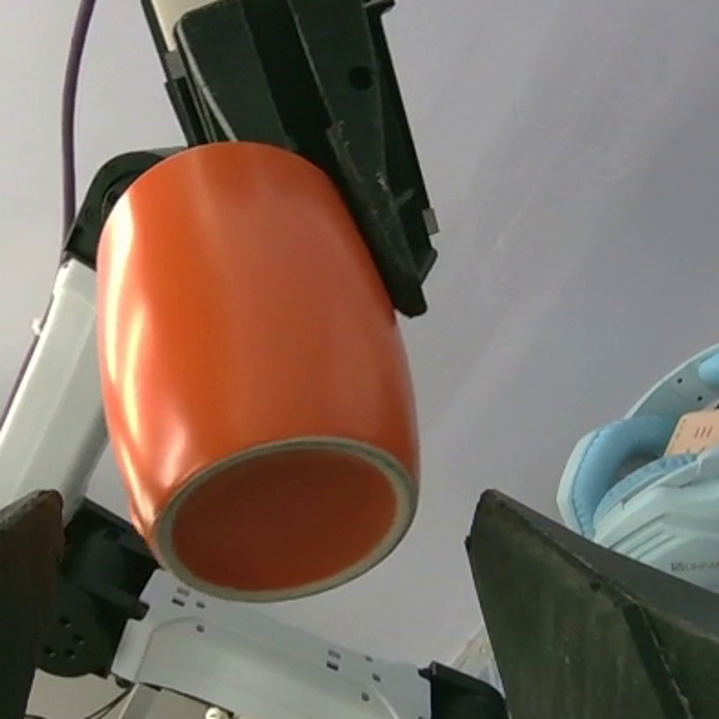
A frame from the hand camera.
[request] Work out how long the orange mug located at (258, 398) is. [cm] Return JSON.
[reply] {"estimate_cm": 11.7}
[request] The orange mug located at (258, 398) — depth (cm)? Return JSON.
[reply] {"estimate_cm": 13.7}
[request] Find the true width of the orange mug located at (258, 398). [cm] Return JSON.
[reply] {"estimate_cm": 7.0}
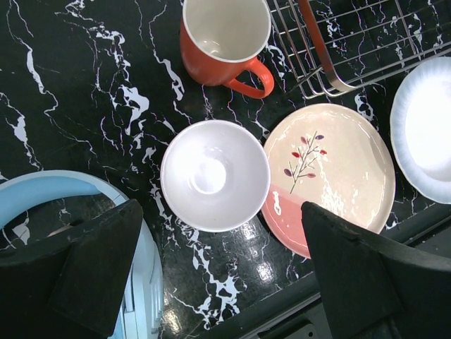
[request] The rack located at (342, 46) — depth (cm)? Return JSON.
[reply] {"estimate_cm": 39.4}
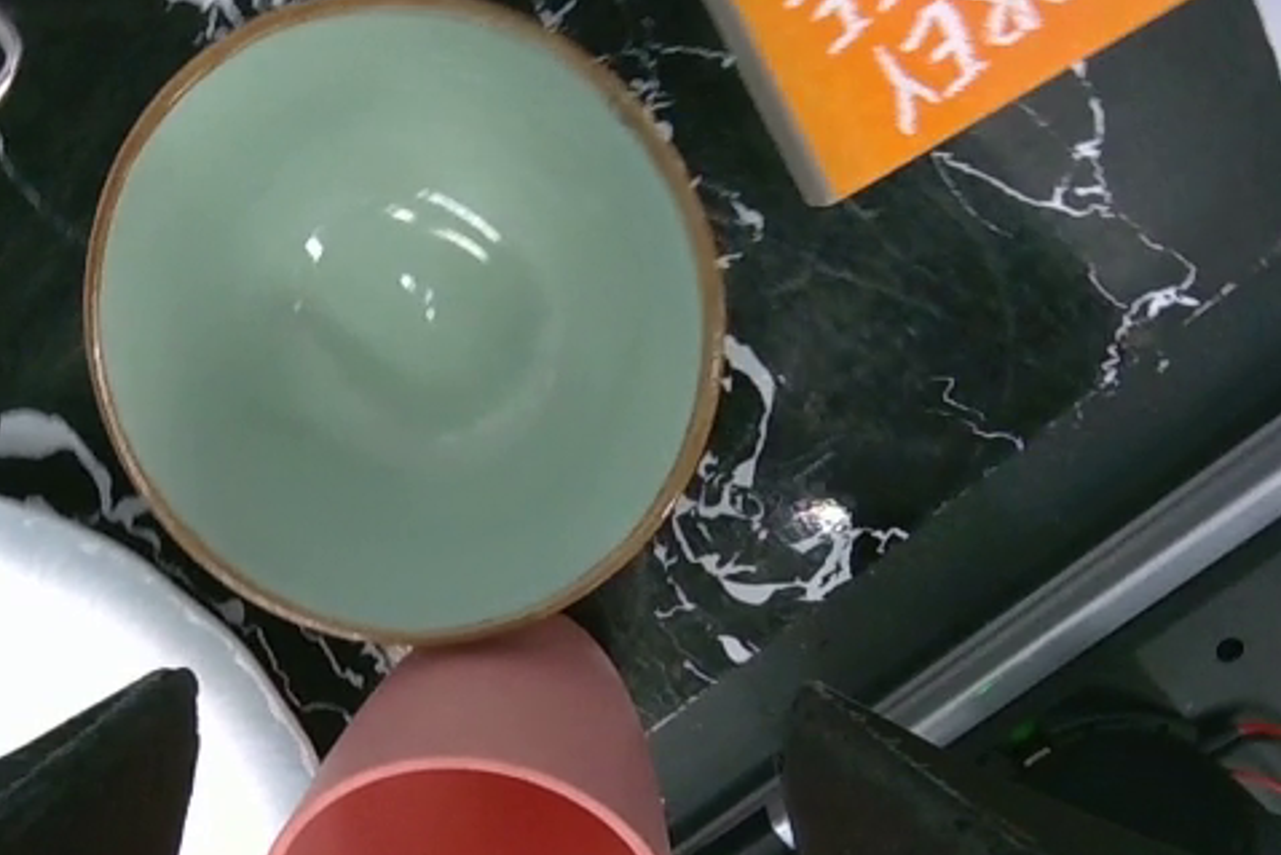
[request] The orange book located at (877, 33) — depth (cm)? Return JSON.
[reply] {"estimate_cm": 20.2}
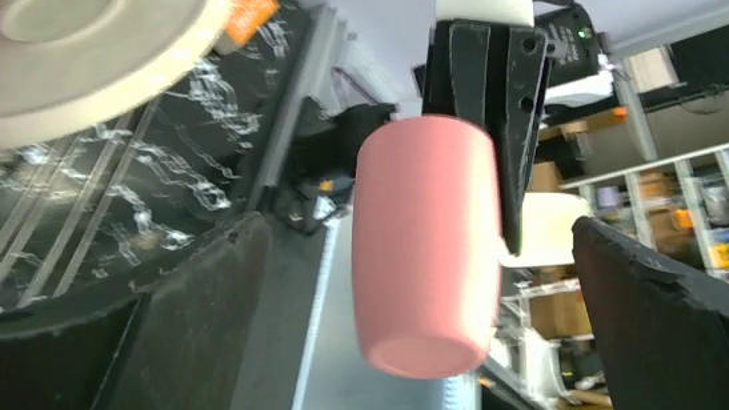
[request] The frosted pink cup located at (428, 241) — depth (cm)? Return JSON.
[reply] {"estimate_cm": 21.3}
